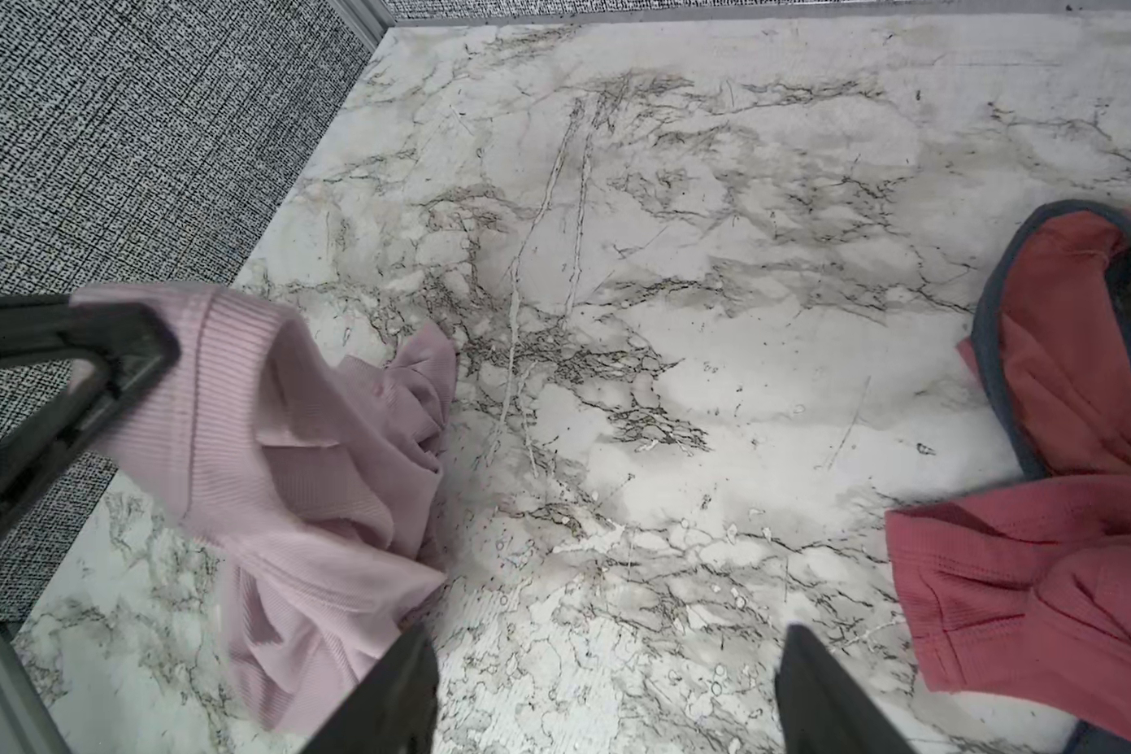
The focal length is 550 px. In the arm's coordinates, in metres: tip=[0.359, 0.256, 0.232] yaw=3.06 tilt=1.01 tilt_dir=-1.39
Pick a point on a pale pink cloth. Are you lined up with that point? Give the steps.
Pale pink cloth: at (250, 394)
Going straight down, the gripper lands at: (769, 654)
Error right in the image ≈ -0.091 m
Error up in the image ≈ 0.055 m
Image right, in the arm's axes = (cos(yaw), sin(yaw)) = (cos(3.06), sin(3.06)) = (-0.997, 0.082)
Image up, in the arm's axes = (-sin(yaw), cos(yaw)) = (-0.082, -0.997)
Move = error right × image right + error up × image up = -0.091 × (-0.997, 0.082) + 0.055 × (-0.082, -0.997) = (0.086, -0.062) m
New position = tip + move = (0.359, 0.256) + (0.086, -0.062) = (0.445, 0.194) m
Distance to move = √(0.086² + (-0.062)²) = 0.106 m
Lined up (within 0.02 m)? 0.106 ≥ 0.02, so no
